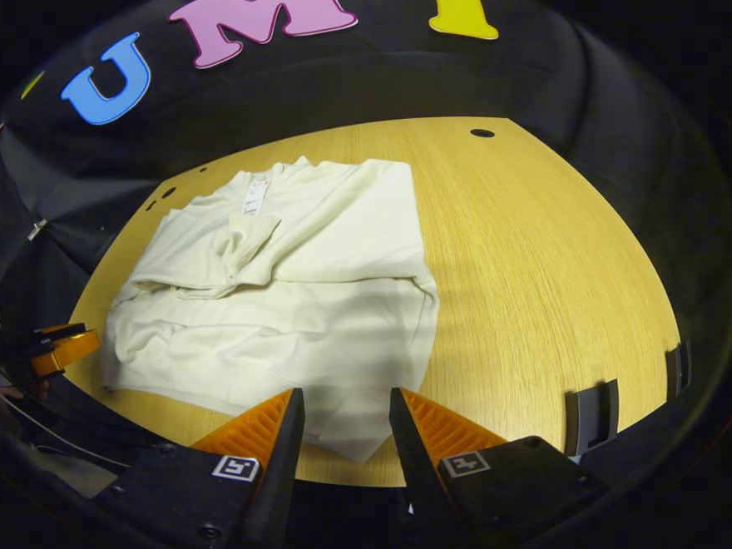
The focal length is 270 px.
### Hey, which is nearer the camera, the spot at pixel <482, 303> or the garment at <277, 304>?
Looks like the spot at pixel <482, 303>.

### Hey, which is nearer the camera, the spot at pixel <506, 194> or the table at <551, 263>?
Looks like the table at <551, 263>.

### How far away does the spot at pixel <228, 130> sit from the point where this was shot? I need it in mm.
About 552 mm.

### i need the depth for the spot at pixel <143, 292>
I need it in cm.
Approximately 31.8 cm.

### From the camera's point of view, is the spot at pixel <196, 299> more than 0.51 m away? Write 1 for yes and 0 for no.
0

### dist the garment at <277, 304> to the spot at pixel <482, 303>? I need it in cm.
roughly 20.8 cm

